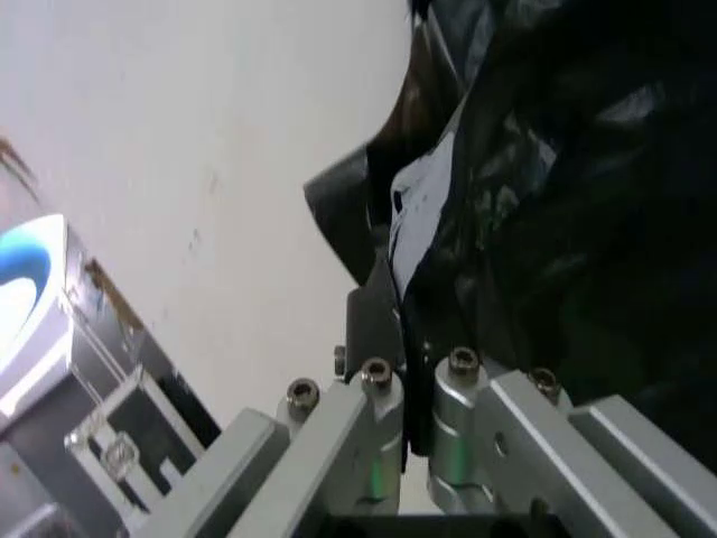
the point at column 250, row 265 camera range: 46 centimetres
the point at column 58, row 103 camera range: 56 centimetres
the point at column 173, row 447 camera range: 108 centimetres
the point at column 93, row 427 camera range: 100 centimetres
the point at column 363, row 116 camera range: 29 centimetres
